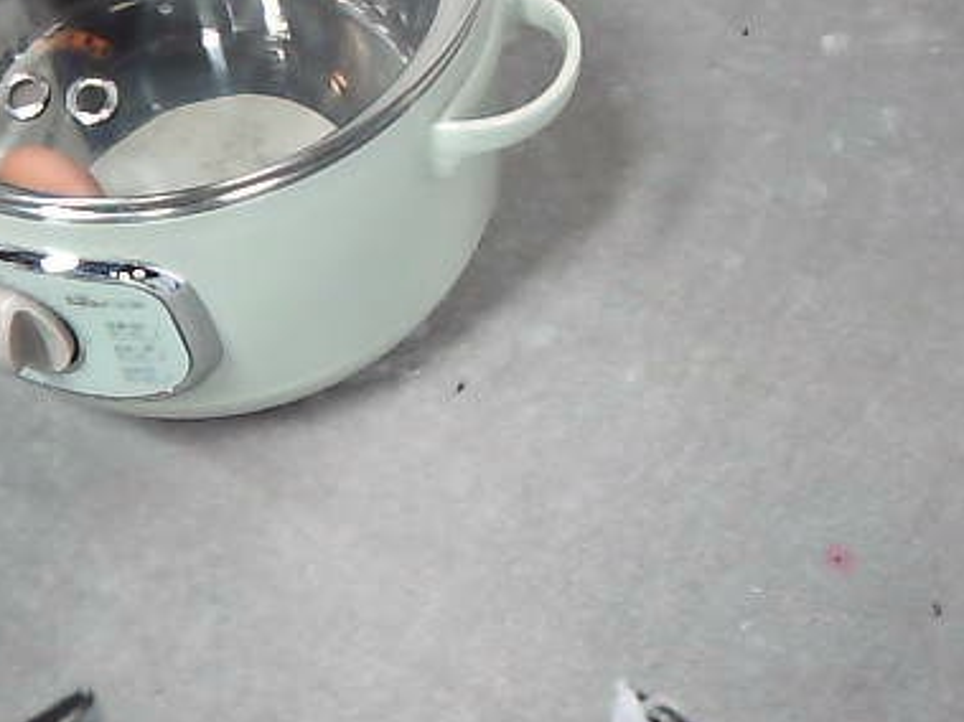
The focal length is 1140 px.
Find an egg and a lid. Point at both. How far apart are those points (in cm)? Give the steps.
Egg: pixel (47, 171), depth ≈ 43.0 cm
Lid: pixel (153, 24), depth ≈ 48.5 cm
Offset across the image ≈ 8.3 cm
Depth offset = 48.5 - 43.0 = 5.5 cm
Straight-line distance = sqrt(offset across the image^2 + depth offset^2) = sqrt(8.3^2 + 5.5^2) = 10.0 cm
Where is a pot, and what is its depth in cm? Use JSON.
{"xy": [281, 273], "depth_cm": 37.8}
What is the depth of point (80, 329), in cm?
38.3
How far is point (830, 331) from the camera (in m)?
0.467
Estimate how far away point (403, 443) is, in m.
0.459
